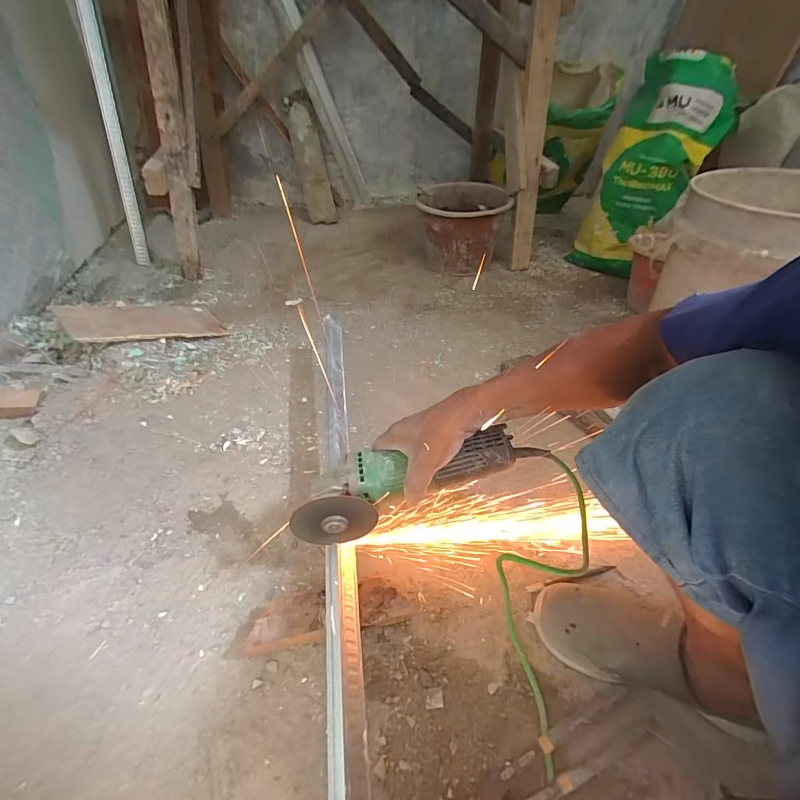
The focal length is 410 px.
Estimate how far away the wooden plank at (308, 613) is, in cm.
49.8
